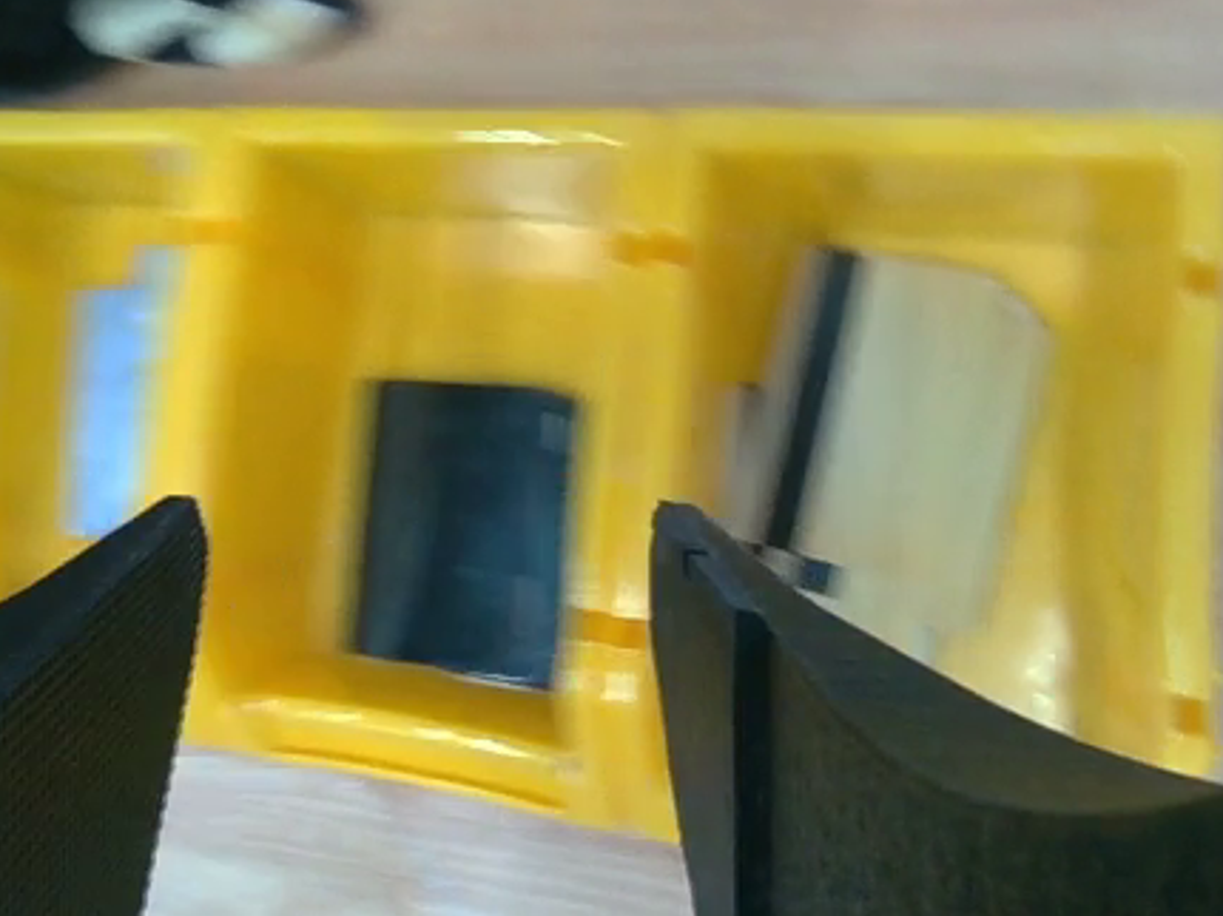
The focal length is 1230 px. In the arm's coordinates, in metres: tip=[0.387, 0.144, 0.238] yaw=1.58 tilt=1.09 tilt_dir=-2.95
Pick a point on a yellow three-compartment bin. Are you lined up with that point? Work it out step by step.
Yellow three-compartment bin: pixel (558, 251)
Where the gripper would land if lowered straight down: (705, 582)
Error right in the image ≈ -0.040 m
Error up in the image ≈ 0.100 m
Image right, in the arm's axes = (cos(yaw), sin(yaw)) = (cos(1.58), sin(1.58)) = (-0.009, 1.000)
Image up, in the arm's axes = (-sin(yaw), cos(yaw)) = (-1.000, -0.009)
Move = error right * image right + error up * image up = -0.040 * (-0.009, 1.000) + 0.100 * (-1.000, -0.009) = (-0.100, -0.041) m
Goal = tip + move = (0.387, 0.144) + (-0.100, -0.041) = (0.287, 0.103) m
Distance to move = sqrt((-0.100)^2 + (-0.041)^2) = 0.108 m
Lined up (within 0.02 m)? 0.108 >= 0.02, so no
